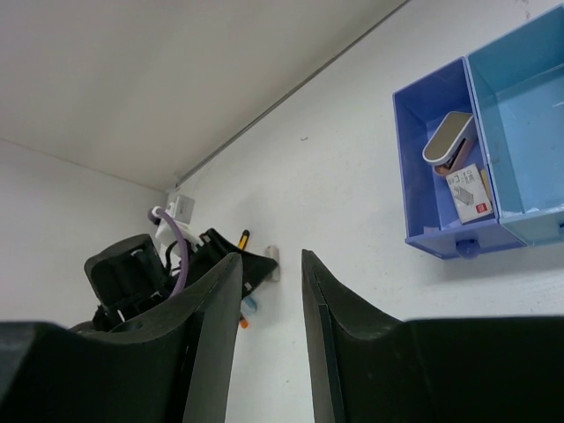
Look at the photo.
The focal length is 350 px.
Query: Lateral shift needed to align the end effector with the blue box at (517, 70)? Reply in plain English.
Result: Roughly 225 millimeters right.
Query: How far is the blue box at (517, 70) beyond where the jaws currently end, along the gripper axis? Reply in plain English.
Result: 227 millimeters forward.
